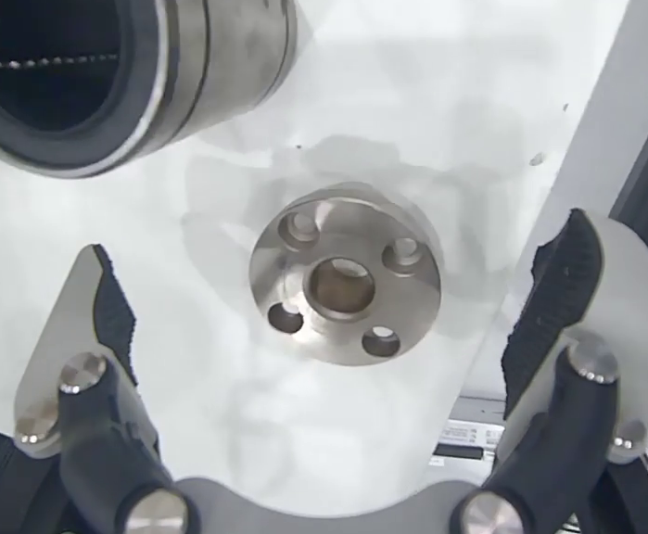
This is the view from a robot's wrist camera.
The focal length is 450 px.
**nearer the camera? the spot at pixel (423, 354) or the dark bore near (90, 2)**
the dark bore near (90, 2)

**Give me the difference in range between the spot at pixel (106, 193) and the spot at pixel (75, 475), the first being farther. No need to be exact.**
8 centimetres

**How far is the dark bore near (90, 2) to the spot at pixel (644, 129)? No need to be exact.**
75 centimetres

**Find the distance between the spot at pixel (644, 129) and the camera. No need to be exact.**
61 centimetres

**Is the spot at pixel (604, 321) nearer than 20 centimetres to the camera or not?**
yes

